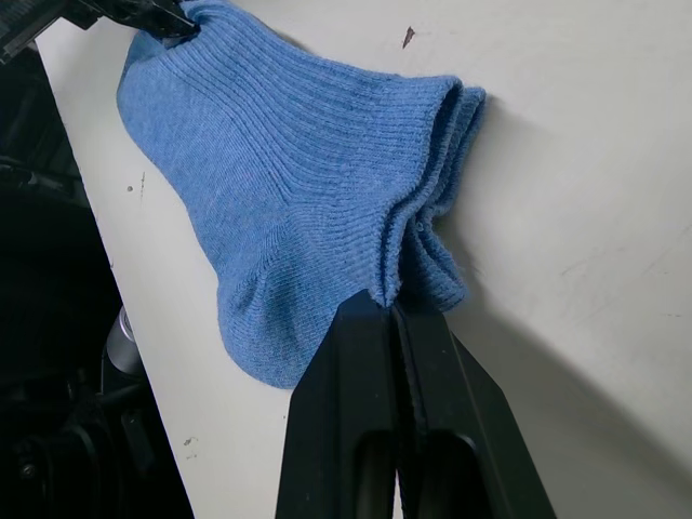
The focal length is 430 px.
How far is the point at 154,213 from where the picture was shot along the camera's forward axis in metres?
0.205

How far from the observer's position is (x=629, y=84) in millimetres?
93

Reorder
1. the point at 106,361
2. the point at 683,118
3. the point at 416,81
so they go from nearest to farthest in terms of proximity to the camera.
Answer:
the point at 683,118, the point at 416,81, the point at 106,361

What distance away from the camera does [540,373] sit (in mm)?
92

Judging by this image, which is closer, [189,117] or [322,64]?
[322,64]

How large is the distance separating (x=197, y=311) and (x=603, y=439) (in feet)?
0.466

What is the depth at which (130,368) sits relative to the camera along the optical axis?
36.6cm

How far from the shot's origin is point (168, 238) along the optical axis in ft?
0.636

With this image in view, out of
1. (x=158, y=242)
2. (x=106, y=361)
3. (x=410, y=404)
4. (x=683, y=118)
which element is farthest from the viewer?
(x=106, y=361)

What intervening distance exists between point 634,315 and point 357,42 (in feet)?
0.375

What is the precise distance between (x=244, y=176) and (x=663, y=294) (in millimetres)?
122

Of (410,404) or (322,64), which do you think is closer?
(410,404)

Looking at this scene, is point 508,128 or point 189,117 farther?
point 189,117

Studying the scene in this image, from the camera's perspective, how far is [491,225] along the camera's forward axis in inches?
4.02

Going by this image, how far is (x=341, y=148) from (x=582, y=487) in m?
0.097

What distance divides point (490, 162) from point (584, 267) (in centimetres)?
3.3

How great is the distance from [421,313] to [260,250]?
2.49 inches

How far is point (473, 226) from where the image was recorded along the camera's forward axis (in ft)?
0.341

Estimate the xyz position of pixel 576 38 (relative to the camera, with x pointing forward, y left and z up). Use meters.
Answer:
(0.101, -0.056, 0.053)

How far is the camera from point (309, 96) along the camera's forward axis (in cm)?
13.3

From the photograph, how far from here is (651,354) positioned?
8.2 cm

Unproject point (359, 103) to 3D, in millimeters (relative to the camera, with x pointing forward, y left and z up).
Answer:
(118, -4, 43)

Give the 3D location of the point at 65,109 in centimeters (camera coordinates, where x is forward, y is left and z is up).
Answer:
(31.1, 20.8, 11.1)
